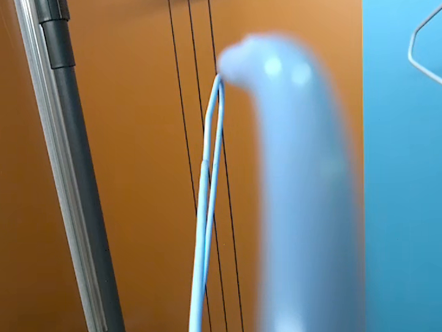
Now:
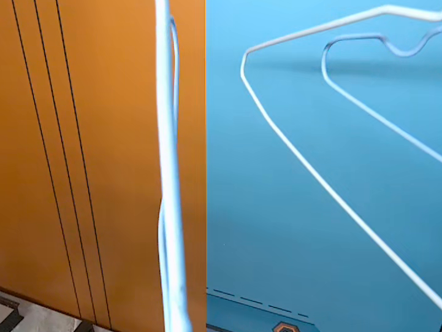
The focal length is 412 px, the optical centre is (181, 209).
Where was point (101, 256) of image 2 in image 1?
[243, 308]
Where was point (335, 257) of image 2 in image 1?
out of view
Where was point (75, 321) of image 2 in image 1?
out of view
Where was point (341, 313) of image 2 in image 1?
out of view
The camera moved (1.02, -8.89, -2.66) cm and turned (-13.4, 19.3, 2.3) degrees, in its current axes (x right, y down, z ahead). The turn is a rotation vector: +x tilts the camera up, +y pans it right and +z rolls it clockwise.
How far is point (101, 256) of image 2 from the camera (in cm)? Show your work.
Same point in image 1: (243, 308)
Lens distortion: small, but non-square pixels can throw off triangulation
Depth by eye ≈ 73.1 cm
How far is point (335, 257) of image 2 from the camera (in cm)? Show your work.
Same point in image 1: out of view, so can't triangulate
Depth by eye ≈ 54.8 cm
